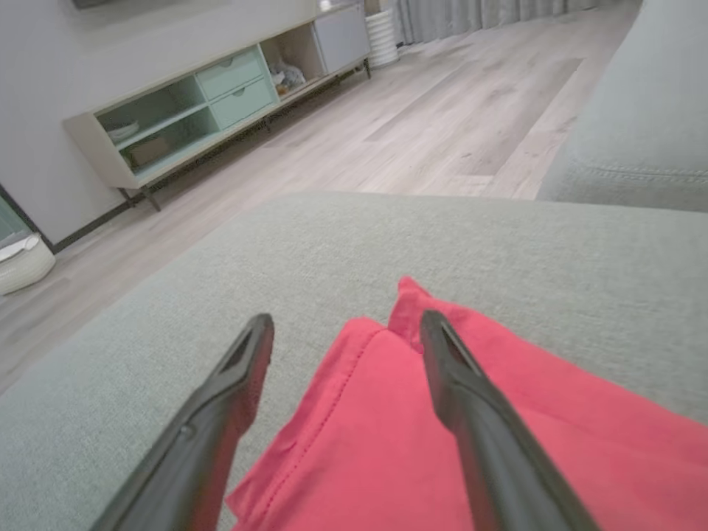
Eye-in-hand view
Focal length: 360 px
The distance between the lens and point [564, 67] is 5.9 ft.
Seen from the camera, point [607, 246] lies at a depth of 0.8 ft.
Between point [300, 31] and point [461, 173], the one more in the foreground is point [461, 173].
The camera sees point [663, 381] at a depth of 0.5 ft.
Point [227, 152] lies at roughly 7.6 ft from the camera.
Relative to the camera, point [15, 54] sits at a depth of 5.0 ft.
